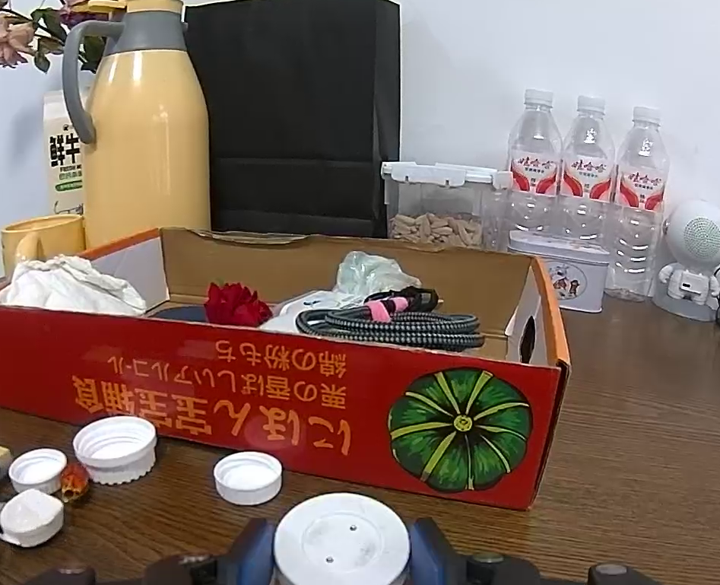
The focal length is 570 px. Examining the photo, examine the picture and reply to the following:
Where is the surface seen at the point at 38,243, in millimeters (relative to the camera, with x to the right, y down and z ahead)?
(-321, -62, 506)

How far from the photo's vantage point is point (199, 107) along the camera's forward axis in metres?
0.558

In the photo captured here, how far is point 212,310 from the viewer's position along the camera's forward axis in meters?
0.339

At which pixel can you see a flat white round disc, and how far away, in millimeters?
(341, 561), 123 millimeters

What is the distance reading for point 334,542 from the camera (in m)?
0.129

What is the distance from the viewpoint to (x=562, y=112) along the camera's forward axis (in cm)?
63.2

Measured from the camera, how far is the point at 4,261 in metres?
0.526

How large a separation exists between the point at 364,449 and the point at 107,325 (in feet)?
0.446

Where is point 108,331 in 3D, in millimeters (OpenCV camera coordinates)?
(-122, 15, 255)

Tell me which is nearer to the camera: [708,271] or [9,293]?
[9,293]

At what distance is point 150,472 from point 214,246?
0.270m

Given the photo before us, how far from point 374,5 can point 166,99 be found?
233 mm

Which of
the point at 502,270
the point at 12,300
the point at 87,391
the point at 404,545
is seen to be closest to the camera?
the point at 404,545

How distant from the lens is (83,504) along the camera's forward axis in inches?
8.64

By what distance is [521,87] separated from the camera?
64.0 cm

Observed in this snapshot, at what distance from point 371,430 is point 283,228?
0.441 metres

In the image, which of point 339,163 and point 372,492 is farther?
point 339,163

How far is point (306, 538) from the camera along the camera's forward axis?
0.426ft
